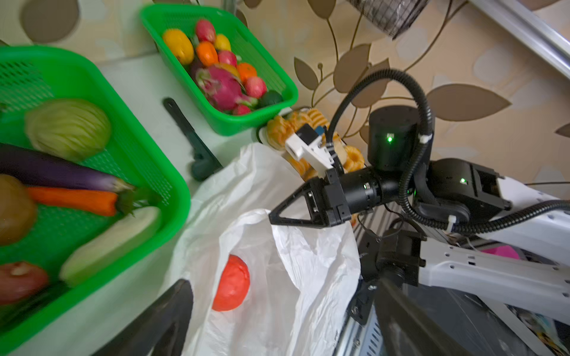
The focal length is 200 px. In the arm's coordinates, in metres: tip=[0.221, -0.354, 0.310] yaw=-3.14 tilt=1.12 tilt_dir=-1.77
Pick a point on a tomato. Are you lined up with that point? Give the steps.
Tomato: pixel (231, 286)
Where the gripper would land if it went straight down: (214, 317)
Gap right in the image: about 0.010 m
Gap up in the image: about 0.032 m
Image right, in the arm's axes = (cos(yaw), sin(yaw)) = (cos(-3.14), sin(-3.14)) = (-1.000, -0.002)
Image up, in the arm's axes = (-sin(yaw), cos(yaw)) = (0.002, -1.000)
Move = gap right * image right + gap up * image up = 0.010 * (-1.000, -0.002) + 0.032 * (0.002, -1.000) = (-0.010, -0.032) m
Goal = tip + move = (0.221, -0.354) + (-0.010, -0.032) = (0.211, -0.386) m
Length of the move = sqrt((-0.010)^2 + (-0.032)^2) = 0.034 m
Lined up (within 0.02 m)? 0.034 >= 0.02, so no
